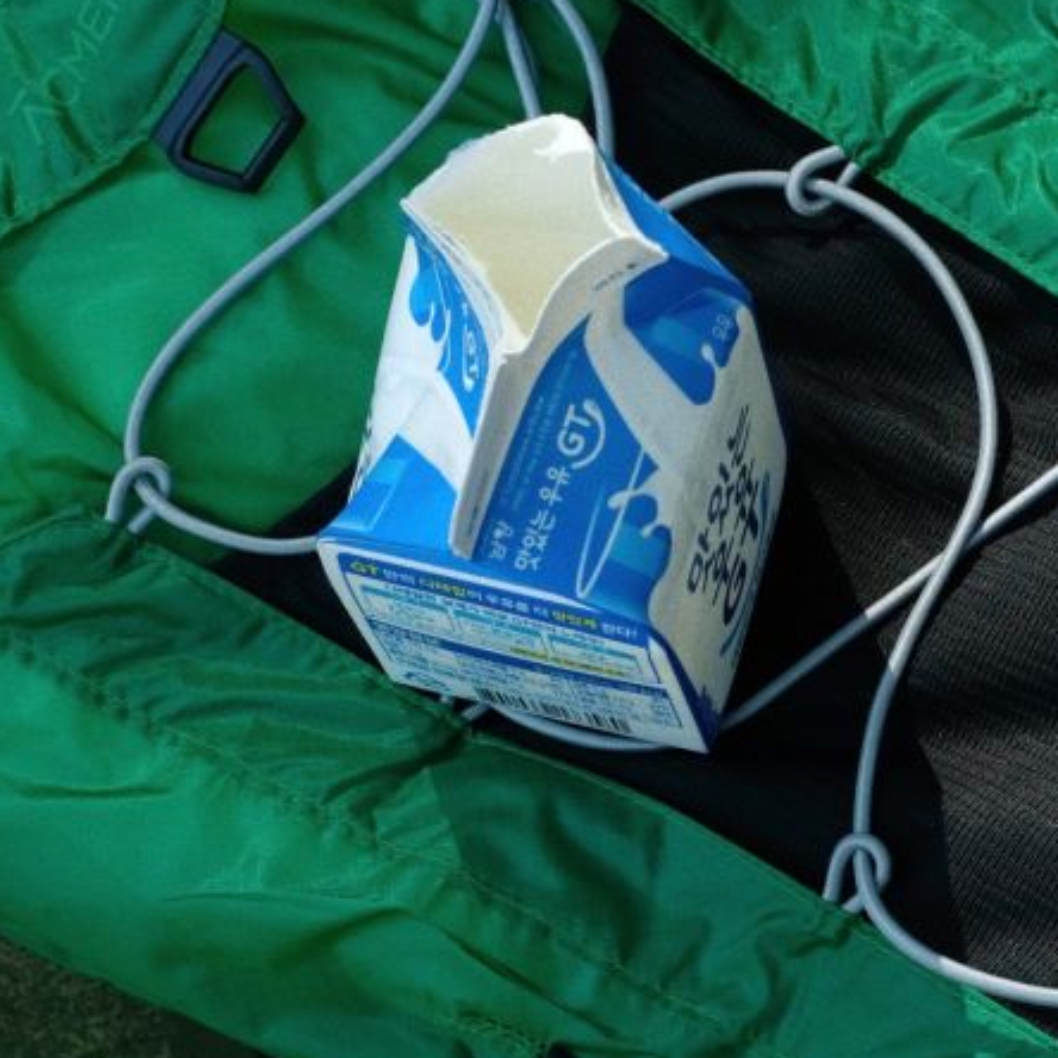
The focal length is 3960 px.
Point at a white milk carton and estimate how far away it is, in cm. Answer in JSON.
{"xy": [561, 449], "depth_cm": 65.0}
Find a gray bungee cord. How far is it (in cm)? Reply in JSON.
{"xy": [911, 594], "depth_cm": 70.3}
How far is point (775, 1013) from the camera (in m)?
0.693
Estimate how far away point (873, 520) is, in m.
0.708
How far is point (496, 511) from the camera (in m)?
0.652
